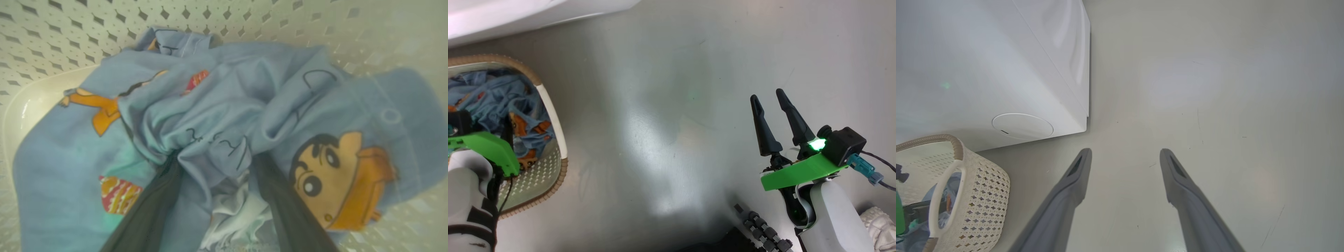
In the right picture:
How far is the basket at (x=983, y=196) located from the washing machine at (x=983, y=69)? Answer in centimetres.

21.9

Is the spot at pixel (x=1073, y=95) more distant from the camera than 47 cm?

No.

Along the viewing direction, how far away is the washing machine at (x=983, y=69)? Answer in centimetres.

20.4

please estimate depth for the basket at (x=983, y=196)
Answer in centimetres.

28.8

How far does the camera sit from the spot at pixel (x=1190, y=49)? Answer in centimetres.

42.6

